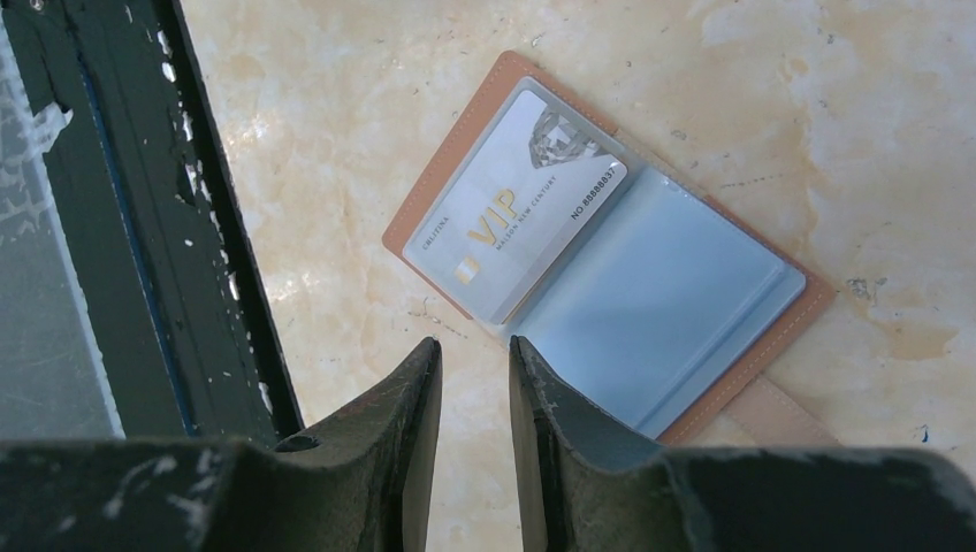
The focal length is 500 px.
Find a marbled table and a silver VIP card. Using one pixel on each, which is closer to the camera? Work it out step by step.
Marbled table: at (806, 92), depth ≈ 17.8 cm
Silver VIP card: at (518, 196), depth ≈ 20.6 cm
Comparison: 17.8 < 20.6
Answer: marbled table
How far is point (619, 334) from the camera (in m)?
0.198
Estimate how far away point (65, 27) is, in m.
0.289
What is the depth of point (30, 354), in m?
0.329
